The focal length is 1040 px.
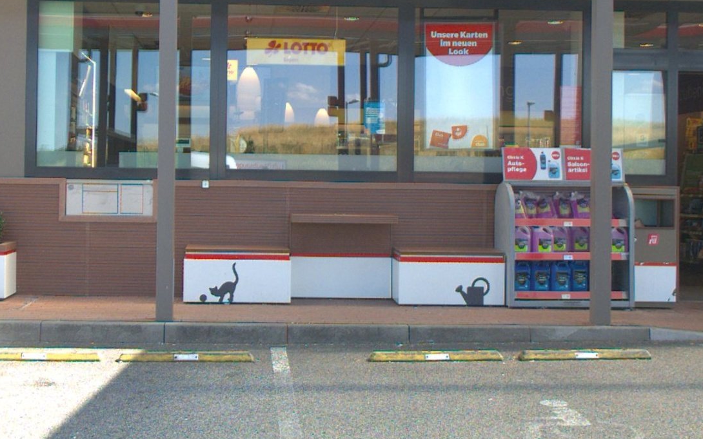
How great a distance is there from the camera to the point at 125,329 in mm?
8366

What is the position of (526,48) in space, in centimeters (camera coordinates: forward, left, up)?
(1557, -259, 242)

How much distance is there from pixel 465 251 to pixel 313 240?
1.46 m

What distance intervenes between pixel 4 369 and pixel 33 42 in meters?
3.77

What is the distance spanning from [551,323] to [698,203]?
6.91 metres

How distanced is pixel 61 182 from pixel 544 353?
15.9 ft

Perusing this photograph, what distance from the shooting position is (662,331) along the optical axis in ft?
29.1

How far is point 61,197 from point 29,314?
161cm

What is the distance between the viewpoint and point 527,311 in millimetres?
9690

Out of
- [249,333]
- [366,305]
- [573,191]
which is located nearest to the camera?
[249,333]

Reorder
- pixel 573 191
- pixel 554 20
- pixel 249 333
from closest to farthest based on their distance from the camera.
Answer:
pixel 249 333, pixel 573 191, pixel 554 20

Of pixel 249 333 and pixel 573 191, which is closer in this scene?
pixel 249 333

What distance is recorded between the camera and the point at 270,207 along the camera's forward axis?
1021 cm

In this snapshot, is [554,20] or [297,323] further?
[554,20]

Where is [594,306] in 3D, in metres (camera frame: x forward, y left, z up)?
(9.38, -2.12, -0.72)

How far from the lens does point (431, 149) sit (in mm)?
10699

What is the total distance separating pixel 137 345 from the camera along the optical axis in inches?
325

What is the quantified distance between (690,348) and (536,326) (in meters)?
1.18

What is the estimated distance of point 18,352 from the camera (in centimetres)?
759

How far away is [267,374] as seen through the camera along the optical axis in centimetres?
726

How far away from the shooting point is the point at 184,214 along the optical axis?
10.1 meters

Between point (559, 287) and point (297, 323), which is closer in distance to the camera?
point (297, 323)

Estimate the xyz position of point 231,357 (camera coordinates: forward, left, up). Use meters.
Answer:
(7.76, 0.90, -0.98)
